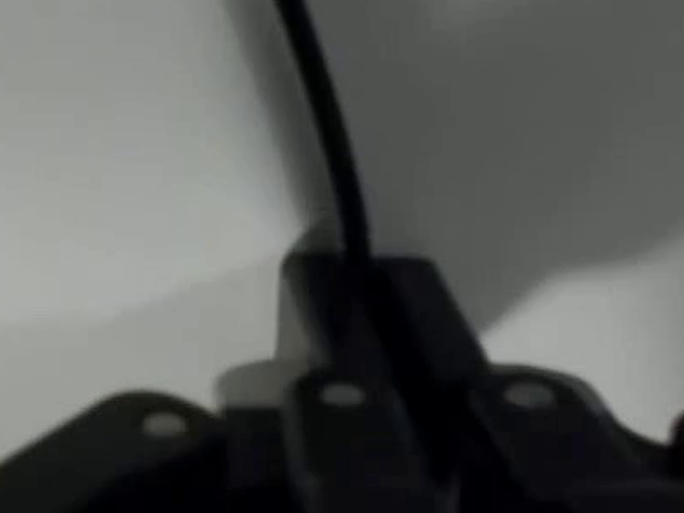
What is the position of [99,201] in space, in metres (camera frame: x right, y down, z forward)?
(-0.033, -0.008, 0.171)

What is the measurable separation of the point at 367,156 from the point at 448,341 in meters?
0.036

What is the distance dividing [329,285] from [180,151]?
2.9 cm

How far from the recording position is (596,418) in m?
0.131

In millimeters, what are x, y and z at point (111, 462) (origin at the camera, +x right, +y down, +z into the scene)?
(-21, 18, 113)

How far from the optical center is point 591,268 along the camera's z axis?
187 mm

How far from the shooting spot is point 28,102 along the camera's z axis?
164 mm

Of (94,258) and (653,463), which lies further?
(94,258)

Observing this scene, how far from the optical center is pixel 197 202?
6.82 inches

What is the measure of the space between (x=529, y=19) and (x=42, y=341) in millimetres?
80

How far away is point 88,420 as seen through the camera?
119 mm

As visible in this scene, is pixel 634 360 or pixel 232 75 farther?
pixel 634 360

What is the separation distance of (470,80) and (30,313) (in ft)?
0.226

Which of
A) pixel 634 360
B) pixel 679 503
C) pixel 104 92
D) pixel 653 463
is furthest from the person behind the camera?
pixel 634 360

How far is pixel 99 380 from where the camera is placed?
0.182 metres

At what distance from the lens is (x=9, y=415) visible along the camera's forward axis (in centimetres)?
18.2

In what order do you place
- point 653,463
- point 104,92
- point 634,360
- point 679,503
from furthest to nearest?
point 634,360 > point 104,92 > point 653,463 > point 679,503

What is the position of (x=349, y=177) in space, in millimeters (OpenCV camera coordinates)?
(1, -10, 162)

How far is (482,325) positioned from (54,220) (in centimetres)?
6.3

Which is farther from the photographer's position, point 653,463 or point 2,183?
point 2,183

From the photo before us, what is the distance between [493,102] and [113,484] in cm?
8.6

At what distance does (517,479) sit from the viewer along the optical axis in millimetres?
120

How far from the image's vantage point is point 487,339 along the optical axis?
18.9cm
